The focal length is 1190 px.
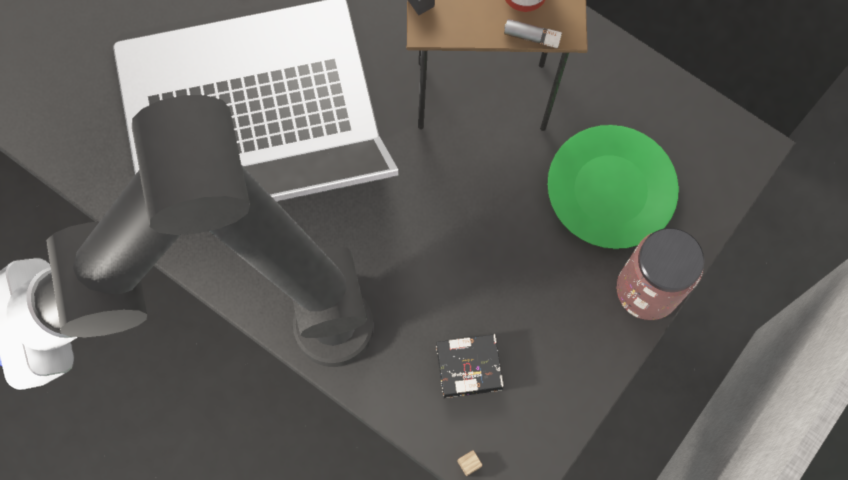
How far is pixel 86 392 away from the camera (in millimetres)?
2252

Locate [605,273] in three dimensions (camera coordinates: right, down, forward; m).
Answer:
(0.242, 0.045, 1.580)

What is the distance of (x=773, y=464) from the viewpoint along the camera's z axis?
1.35 metres

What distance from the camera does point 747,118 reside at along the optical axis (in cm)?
165.1

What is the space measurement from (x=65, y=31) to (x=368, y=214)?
1.665 feet

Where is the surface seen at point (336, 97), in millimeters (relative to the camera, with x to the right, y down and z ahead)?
(-121, -196, 1634)

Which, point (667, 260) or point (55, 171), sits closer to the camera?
point (667, 260)

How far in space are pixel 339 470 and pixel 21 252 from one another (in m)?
0.76

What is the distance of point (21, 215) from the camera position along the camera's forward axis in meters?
2.35

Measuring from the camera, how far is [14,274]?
1.17m

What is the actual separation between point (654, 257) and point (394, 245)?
353mm

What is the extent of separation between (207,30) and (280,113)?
165mm

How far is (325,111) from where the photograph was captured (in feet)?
5.34

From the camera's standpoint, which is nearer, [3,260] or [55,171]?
[55,171]

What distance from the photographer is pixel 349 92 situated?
163.8 centimetres

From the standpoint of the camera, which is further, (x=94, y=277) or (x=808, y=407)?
(x=808, y=407)

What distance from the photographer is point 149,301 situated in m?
2.31

